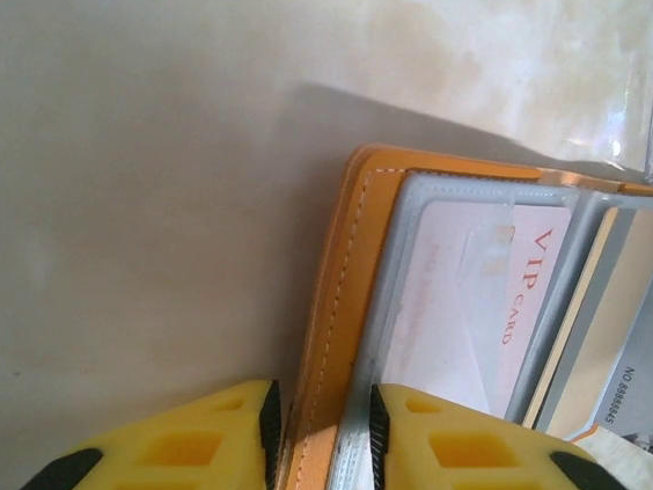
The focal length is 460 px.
Comparing point 581,385 and the open card holder located at 330,304, the more distant object is point 581,385.
Comparing point 587,178 and point 175,99, the more distant object is point 587,178.
Comparing point 494,169 and point 110,170, the more distant object is point 494,169.
Comparing point 538,207 and point 345,229, the more distant object is point 538,207.
Taking depth into account, point 345,229 and point 175,99 are 3 cm apart.
